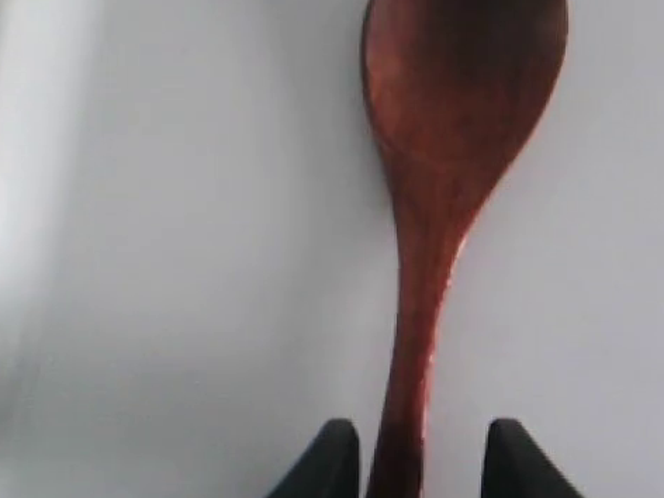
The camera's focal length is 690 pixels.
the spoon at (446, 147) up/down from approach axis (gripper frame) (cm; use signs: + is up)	5.0
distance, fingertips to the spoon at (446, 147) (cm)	6.1
